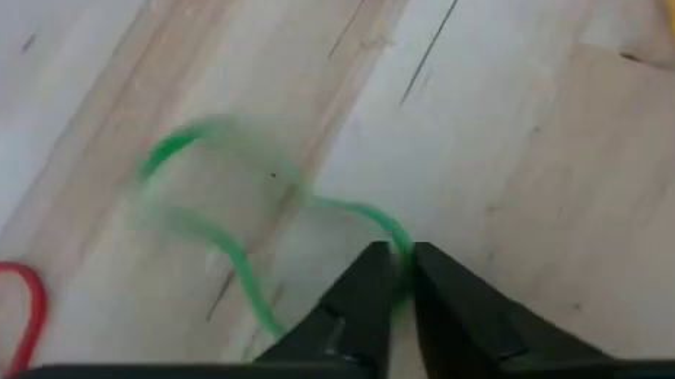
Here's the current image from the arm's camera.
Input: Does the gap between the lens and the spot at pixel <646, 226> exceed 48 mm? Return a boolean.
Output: true
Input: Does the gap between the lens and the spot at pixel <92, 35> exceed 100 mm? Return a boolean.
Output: true
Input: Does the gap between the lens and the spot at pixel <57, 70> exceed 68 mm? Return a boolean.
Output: true
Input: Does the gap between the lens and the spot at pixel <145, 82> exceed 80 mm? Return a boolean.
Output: true
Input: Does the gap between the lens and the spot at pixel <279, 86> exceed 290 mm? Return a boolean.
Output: false
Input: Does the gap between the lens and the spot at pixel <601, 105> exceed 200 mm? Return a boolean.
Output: false
